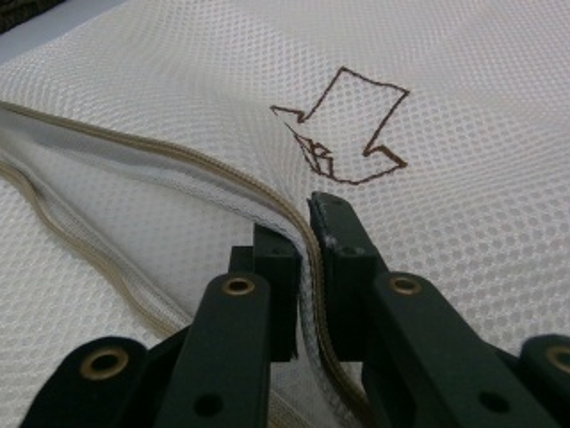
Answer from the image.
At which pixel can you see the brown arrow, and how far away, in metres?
(344, 129), 0.165 metres
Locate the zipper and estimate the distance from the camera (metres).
(123, 152), 0.132 metres
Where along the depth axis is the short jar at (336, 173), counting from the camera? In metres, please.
There isn't a short jar in this view.
